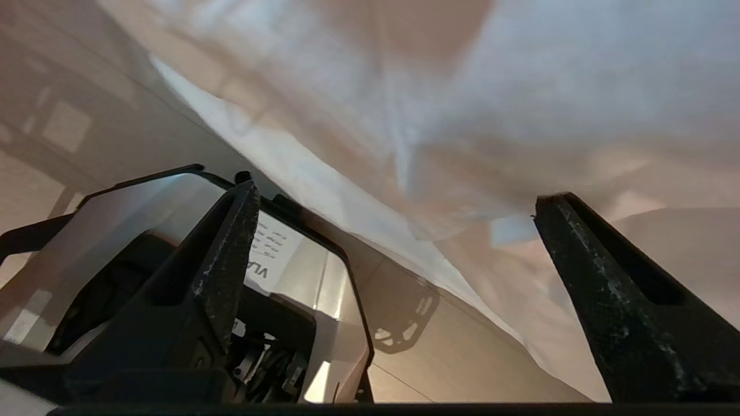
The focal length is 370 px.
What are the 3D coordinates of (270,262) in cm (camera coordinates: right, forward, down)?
(-13.9, 50.6, 7.1)

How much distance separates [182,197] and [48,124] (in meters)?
0.41

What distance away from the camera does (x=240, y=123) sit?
388mm

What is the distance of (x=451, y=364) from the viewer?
2.725 feet

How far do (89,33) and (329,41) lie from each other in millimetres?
756

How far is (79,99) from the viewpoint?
0.69 meters

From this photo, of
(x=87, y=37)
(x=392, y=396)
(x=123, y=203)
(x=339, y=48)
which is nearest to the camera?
(x=339, y=48)

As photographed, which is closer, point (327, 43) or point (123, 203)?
point (327, 43)

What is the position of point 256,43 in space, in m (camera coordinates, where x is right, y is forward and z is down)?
(-0.057, 0.184, -0.081)

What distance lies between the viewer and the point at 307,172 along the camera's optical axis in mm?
397

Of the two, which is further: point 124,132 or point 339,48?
point 124,132

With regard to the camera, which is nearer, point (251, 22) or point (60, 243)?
point (251, 22)

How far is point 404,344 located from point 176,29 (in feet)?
2.50

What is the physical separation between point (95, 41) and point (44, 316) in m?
0.49

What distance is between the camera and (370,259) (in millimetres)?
784

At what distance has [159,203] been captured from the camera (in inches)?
20.86

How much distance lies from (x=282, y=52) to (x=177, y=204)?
1.398ft

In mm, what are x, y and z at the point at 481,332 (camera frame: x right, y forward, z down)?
(229, 796, 262)

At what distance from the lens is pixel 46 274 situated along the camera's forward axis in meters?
0.55

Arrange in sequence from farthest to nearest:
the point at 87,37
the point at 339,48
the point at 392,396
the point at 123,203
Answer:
1. the point at 392,396
2. the point at 87,37
3. the point at 123,203
4. the point at 339,48

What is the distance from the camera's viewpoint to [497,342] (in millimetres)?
795

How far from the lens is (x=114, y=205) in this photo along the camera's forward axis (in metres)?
0.53

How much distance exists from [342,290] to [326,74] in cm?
39.2
